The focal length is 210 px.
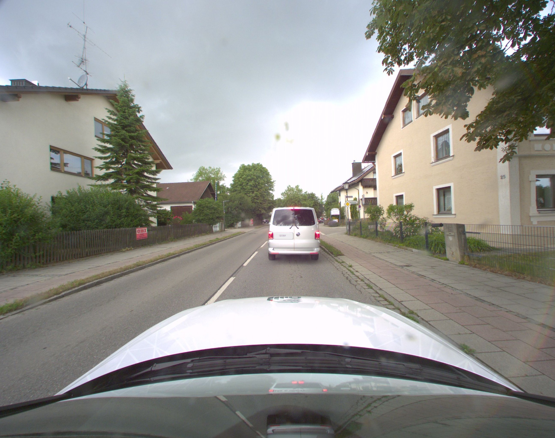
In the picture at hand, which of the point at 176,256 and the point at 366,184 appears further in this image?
the point at 366,184

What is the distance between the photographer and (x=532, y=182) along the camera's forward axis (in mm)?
8392

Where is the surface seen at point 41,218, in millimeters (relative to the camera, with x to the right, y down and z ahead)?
(-7442, 22, 6448)

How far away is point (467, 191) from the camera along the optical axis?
9.30 meters

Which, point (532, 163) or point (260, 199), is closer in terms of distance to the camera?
point (532, 163)

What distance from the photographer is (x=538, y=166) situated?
7758 mm

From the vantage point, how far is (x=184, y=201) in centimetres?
3498

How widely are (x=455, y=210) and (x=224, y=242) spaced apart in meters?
12.8

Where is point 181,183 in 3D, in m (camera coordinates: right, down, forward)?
(-19.48, -6.63, 40.55)

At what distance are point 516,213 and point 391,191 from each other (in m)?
7.68

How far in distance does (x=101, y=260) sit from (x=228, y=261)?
4.74m

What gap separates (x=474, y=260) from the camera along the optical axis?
18.5ft

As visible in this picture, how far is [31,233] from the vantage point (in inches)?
244

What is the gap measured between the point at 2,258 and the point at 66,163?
30.1 ft

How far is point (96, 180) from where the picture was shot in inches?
463

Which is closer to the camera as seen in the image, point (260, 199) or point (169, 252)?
point (169, 252)

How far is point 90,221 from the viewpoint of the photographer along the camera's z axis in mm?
9700

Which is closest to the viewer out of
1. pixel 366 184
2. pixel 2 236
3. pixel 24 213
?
pixel 2 236

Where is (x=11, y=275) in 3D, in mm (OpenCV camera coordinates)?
(-7314, 1546, 5629)

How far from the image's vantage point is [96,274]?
17.8 ft

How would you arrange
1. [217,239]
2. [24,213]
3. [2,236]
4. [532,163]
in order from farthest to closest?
1. [217,239]
2. [532,163]
3. [24,213]
4. [2,236]

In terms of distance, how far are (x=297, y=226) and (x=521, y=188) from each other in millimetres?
8546

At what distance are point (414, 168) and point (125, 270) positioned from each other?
15.0 metres
